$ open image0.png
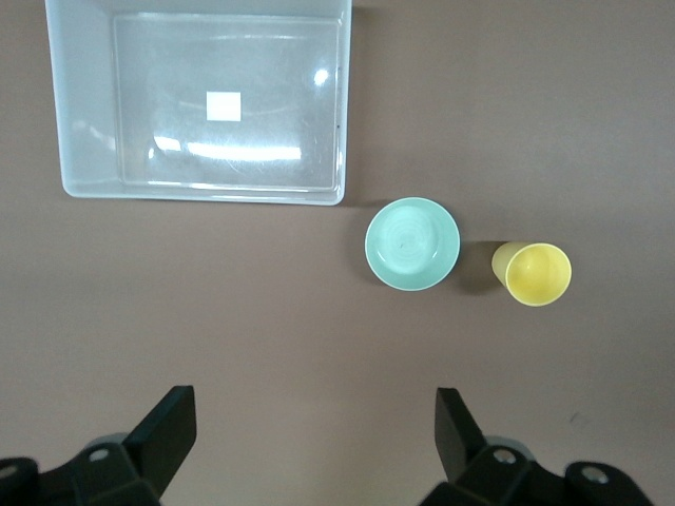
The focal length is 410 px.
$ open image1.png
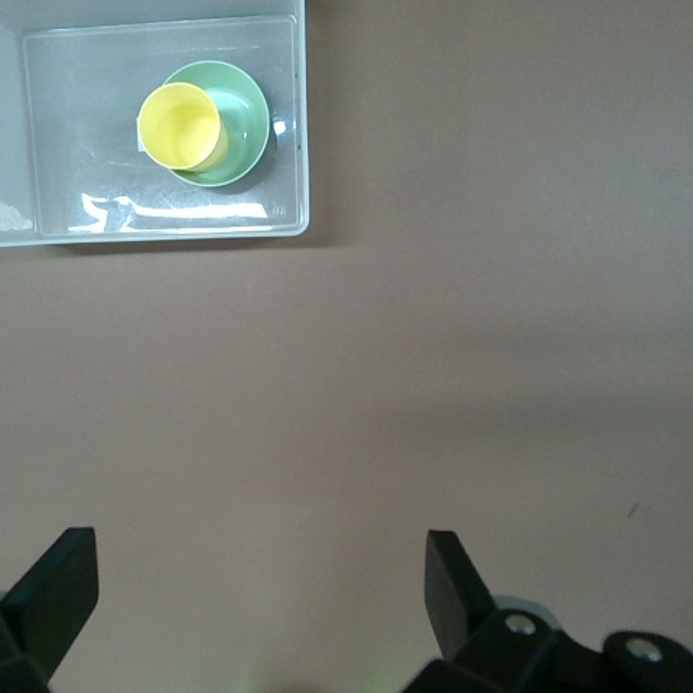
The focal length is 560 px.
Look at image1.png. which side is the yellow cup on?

Left

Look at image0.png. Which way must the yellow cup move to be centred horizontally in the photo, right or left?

Left

